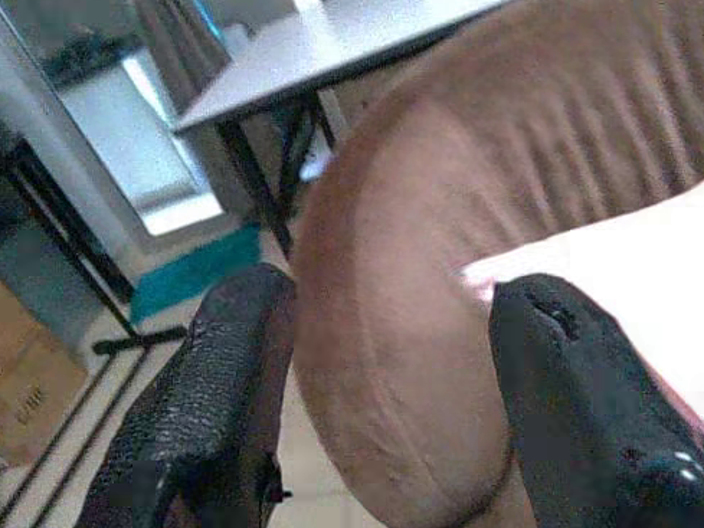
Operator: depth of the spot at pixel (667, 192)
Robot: About 0.626 m from the camera.
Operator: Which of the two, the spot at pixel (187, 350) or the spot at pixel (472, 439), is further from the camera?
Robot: I'd go with the spot at pixel (472, 439).
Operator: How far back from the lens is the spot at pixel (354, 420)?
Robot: 0.512 m, roughly.
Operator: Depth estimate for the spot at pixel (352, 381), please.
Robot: Its depth is about 0.513 m.
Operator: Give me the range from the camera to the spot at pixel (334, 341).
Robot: The depth is 0.524 m.
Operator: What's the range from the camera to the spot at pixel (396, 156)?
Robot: It's about 0.607 m away.
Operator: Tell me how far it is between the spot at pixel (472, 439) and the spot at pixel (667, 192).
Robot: Roughly 0.337 m.
